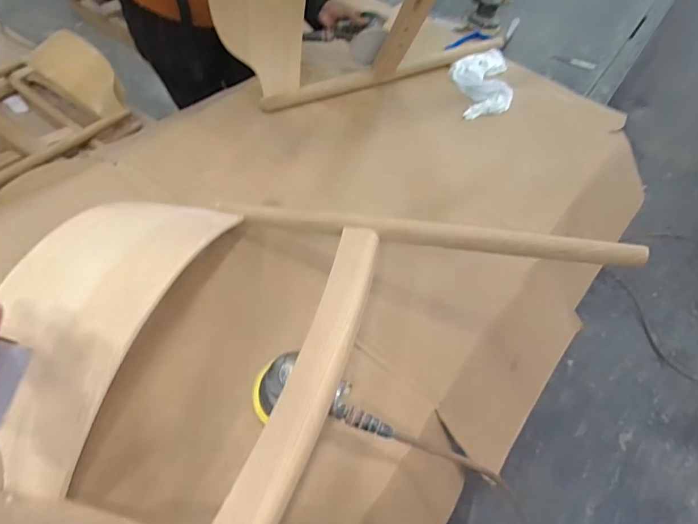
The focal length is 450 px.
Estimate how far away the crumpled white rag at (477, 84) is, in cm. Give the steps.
Edge pixels: (473, 53), (489, 115)
Actual size ~ 16.3 cm
Size in the image = sqrt((489 - 473)**2 + (115 - 53)**2) = 64 px
Distance from the camera = focal length * actual size / size in the image = 450 * 16.3 / 64 = 114.6 cm
